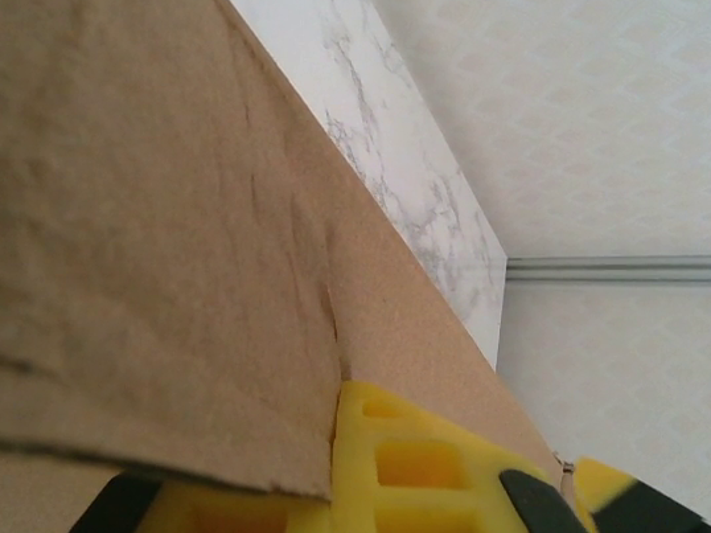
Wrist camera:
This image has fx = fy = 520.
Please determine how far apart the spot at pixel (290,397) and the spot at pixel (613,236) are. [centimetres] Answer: Approximately 75.8 cm.
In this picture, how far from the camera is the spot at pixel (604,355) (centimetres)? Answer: Approximately 76.3 cm.
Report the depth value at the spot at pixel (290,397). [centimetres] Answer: Approximately 7.7 cm.
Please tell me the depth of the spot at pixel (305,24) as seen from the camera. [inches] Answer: Approximately 13.4 in.
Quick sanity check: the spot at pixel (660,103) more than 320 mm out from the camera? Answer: Yes.
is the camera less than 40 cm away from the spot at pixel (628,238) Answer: No.
